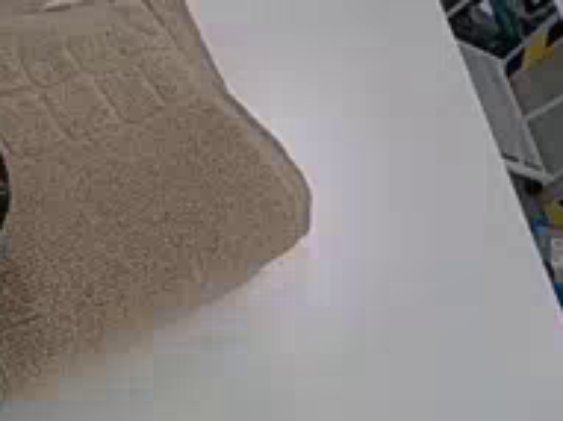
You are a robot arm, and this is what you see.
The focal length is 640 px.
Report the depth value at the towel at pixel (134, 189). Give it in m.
0.286 metres

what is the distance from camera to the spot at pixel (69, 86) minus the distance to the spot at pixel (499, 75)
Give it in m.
-2.151 metres

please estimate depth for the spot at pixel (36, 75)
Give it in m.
0.280 metres

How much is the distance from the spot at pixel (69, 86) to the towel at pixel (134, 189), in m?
0.058 metres

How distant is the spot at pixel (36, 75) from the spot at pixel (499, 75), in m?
2.386 metres

